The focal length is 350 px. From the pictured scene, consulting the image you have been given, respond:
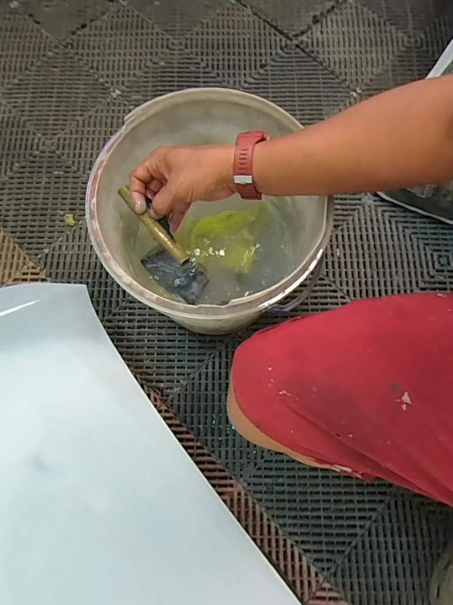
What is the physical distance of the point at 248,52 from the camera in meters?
0.848

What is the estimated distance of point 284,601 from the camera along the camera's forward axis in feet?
1.434

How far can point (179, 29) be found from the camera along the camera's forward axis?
0.857m

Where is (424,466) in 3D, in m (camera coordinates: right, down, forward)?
(0.184, 0.152, 0.323)

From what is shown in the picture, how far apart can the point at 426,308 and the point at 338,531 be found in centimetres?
45.1

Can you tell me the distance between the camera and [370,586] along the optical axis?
22.88 inches

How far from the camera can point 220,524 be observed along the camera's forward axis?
1.494 feet

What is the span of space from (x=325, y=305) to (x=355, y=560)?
1.472ft

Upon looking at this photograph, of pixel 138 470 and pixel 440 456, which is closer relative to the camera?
pixel 440 456

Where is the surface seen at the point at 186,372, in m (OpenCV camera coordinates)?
(-0.077, 0.135, 0.675)

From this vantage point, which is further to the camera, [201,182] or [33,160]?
[33,160]

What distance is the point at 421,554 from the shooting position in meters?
0.593

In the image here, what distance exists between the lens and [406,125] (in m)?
0.315

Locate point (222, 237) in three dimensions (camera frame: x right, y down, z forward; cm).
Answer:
(-0.7, -11.1, 59.4)

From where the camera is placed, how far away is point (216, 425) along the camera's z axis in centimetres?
65.4

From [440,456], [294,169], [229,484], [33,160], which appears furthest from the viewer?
[33,160]

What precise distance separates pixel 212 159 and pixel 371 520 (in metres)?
0.641

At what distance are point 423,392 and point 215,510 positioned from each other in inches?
12.14

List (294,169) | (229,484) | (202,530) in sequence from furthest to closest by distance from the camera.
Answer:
(229,484)
(202,530)
(294,169)

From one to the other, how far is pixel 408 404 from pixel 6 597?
41.0 cm

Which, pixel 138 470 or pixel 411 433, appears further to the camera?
pixel 138 470

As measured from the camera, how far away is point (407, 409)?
0.324 meters

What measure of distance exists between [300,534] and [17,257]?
762 millimetres
